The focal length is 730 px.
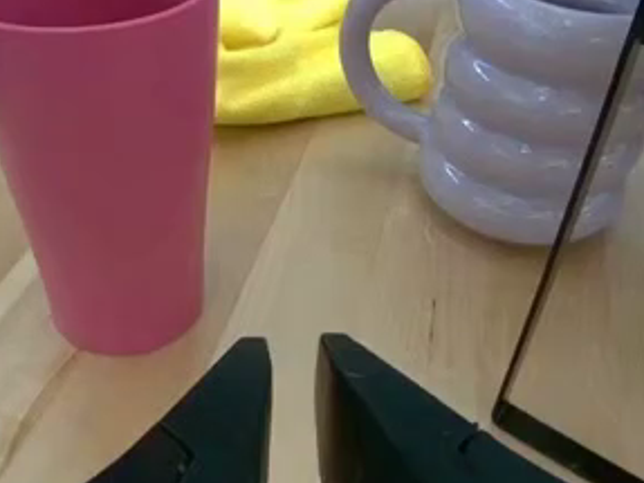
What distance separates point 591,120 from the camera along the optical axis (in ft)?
0.89

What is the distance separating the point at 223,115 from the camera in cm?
36.0

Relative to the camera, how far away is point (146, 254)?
235 mm

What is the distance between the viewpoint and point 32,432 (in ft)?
0.76

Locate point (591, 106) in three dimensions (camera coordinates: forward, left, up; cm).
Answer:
(27.0, -9.4, 4.8)

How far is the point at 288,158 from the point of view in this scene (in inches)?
14.25

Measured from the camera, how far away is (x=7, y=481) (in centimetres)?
21.8

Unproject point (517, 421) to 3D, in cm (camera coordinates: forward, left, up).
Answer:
(25.4, -6.4, -6.0)

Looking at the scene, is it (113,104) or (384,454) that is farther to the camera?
(113,104)

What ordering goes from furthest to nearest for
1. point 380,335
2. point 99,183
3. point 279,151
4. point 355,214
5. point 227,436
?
point 279,151
point 355,214
point 380,335
point 99,183
point 227,436

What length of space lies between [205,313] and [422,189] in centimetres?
12.7

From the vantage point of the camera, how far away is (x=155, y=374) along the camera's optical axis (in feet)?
0.84

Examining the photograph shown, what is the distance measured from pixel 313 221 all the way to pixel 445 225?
0.06m

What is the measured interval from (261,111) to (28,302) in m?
0.15

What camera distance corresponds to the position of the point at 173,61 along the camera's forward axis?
0.20 meters

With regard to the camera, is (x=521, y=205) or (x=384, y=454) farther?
(x=521, y=205)

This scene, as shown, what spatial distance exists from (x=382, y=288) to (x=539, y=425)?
0.258 feet

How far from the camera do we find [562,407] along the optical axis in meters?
0.26

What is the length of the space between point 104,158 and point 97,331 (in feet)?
0.26

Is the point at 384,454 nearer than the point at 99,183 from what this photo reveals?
Yes

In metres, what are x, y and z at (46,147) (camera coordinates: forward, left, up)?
(0.196, 0.078, 0.026)

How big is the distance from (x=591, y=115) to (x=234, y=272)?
0.14m

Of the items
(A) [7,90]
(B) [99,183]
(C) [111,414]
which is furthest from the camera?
(C) [111,414]
